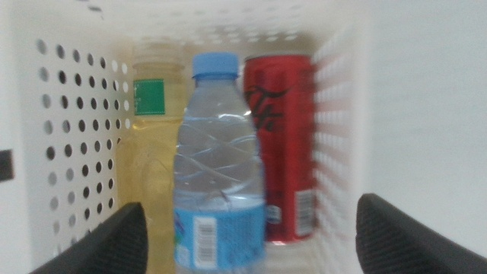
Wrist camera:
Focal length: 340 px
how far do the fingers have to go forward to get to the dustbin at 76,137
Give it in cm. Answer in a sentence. Projected onto the approach axis, the distance from the fingertips to the dustbin at 76,137 comes to 11.9 centimetres.
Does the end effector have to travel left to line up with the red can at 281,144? No
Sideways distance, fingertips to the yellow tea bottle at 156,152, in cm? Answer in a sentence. The lateral move that lines the hand up with the yellow tea bottle at 156,152 is 7.3 centimetres left.
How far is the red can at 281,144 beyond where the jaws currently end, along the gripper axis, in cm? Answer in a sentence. The axial distance from the jaws to the red can at 281,144 is 13.4 centimetres.
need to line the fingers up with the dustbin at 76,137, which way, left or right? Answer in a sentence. Relative to the gripper, the dustbin at 76,137 is on the left.
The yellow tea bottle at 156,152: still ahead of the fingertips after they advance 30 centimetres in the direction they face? No
